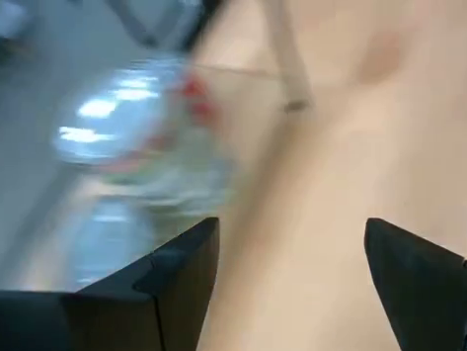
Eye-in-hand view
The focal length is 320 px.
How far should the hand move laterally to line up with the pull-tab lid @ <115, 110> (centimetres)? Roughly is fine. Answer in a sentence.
It comes to 11 centimeters left.
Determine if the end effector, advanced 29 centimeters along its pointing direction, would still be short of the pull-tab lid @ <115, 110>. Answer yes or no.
No.
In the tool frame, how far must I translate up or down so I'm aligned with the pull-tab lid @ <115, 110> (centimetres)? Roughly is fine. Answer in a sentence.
The gripper should go 3 centimeters up.
